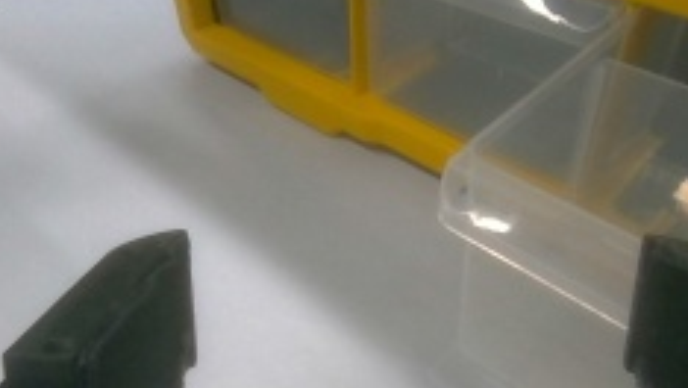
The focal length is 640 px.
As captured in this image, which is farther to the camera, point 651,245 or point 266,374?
point 266,374

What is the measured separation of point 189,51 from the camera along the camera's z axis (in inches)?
16.09

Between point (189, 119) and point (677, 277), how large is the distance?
0.30 meters

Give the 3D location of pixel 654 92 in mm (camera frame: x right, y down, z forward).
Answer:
(99, -32, 203)

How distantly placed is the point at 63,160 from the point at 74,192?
1.14 inches

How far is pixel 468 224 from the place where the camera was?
0.15 m

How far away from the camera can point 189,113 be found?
356 mm

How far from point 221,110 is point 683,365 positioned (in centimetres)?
30.3

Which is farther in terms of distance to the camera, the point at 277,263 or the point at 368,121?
the point at 368,121

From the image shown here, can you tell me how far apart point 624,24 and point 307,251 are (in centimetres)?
14.7

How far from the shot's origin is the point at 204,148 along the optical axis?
331mm

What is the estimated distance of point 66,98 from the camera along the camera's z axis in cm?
37.3

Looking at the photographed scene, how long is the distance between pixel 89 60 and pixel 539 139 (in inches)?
12.50

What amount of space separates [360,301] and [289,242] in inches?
1.79

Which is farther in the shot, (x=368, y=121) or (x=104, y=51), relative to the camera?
(x=104, y=51)

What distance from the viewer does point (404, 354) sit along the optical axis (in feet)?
0.75

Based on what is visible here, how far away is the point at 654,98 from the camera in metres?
0.21

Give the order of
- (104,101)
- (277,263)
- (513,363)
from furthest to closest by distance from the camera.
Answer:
(104,101) > (277,263) > (513,363)

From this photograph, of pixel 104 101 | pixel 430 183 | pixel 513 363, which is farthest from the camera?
pixel 104 101

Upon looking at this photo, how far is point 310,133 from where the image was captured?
0.34 m

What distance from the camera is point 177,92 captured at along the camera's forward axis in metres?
0.37

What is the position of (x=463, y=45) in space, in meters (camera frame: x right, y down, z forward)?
(0.049, -0.060, 0.264)

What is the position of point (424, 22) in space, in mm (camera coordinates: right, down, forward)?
(34, -72, 272)
